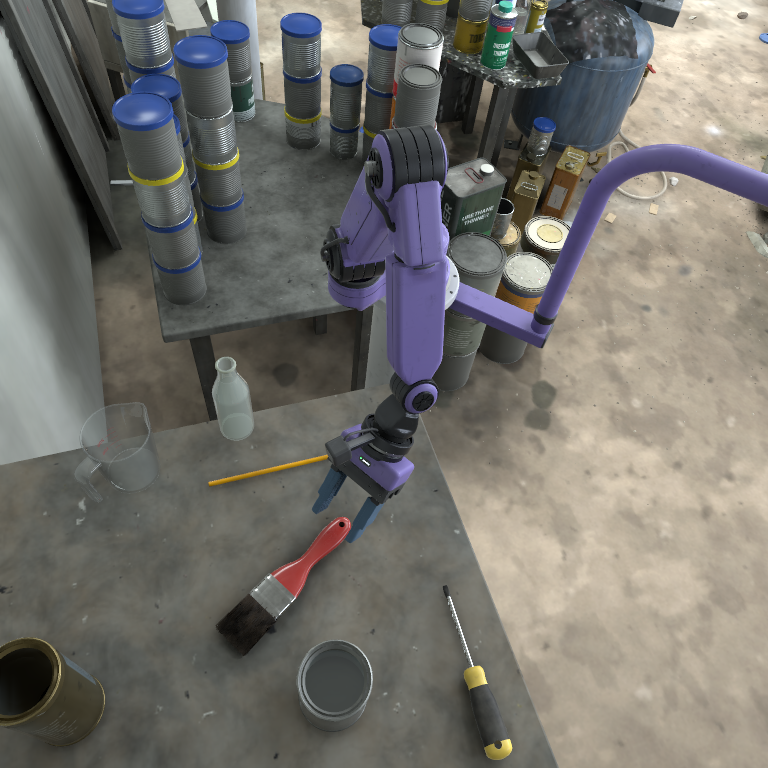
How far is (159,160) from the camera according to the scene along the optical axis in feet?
4.06

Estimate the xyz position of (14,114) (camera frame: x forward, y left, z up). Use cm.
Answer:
(165.7, 92.3, 67.3)

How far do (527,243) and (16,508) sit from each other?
5.438 ft

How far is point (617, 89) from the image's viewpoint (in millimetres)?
2504

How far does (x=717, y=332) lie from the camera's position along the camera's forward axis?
8.025 ft

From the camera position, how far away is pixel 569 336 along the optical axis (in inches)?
93.49

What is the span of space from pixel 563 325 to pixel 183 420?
1356 mm

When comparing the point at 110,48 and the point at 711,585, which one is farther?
the point at 110,48

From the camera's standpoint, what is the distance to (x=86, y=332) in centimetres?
201.1

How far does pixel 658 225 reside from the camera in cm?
276.0

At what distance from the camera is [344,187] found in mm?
1849

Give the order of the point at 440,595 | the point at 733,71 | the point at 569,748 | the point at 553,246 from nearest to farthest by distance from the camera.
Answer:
the point at 440,595, the point at 569,748, the point at 553,246, the point at 733,71

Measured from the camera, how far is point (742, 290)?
2.58m

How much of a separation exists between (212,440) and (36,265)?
0.86 m

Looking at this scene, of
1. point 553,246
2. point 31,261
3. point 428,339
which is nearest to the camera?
point 428,339

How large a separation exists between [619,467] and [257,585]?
1512 mm

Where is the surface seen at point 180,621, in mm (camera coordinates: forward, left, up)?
(856, 262, -306)

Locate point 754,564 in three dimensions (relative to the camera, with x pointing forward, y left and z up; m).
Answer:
(1.938, -1.082, -0.527)

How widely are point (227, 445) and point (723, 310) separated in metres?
2.17

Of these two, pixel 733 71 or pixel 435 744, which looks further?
pixel 733 71

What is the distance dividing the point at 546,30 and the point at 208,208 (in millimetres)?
1508

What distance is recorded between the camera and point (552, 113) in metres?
2.61

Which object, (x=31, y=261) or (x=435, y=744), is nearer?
(x=435, y=744)
